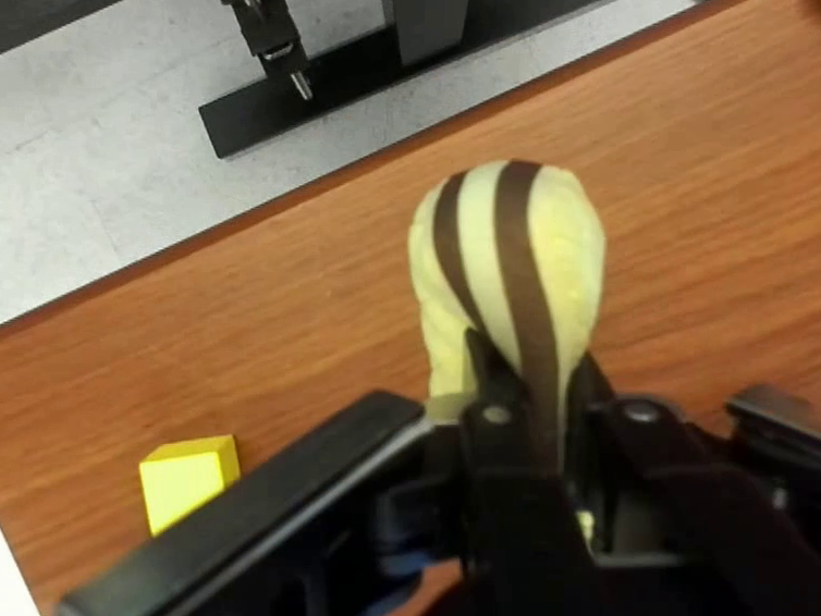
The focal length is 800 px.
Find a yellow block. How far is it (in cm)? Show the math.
Location: (188, 469)
Opposite edges: (145, 499), (233, 439)
Span in the image = sqrt((233 - 145)^2 + (499 - 439)^2) = 107 px
Real span ≈ 3.8 cm
Depth = focal length * real span / span in the image = 800 * 3.8 / 107 = 28.4 cm
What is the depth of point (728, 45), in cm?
29.8
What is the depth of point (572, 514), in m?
0.096
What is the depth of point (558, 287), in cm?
15.0
